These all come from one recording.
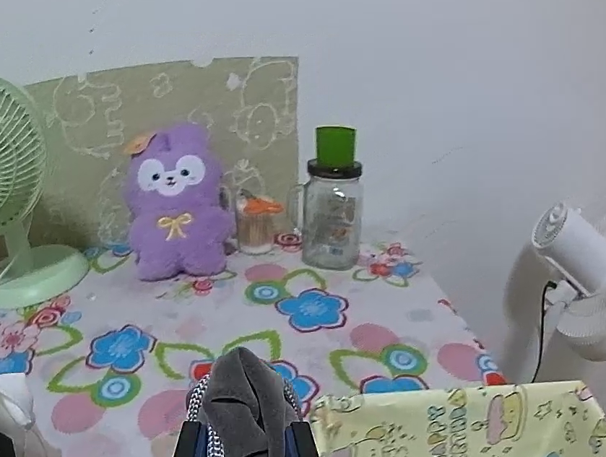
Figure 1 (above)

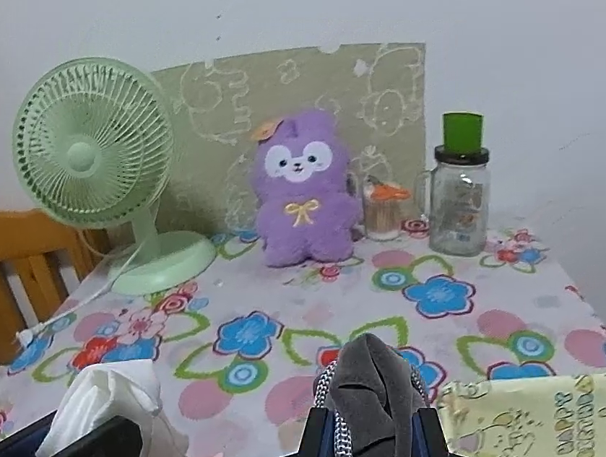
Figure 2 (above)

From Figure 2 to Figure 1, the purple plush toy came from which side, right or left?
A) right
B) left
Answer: A)
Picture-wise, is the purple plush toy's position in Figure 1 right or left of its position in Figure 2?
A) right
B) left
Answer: B)
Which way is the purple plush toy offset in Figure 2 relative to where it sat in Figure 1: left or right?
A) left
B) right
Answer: B)
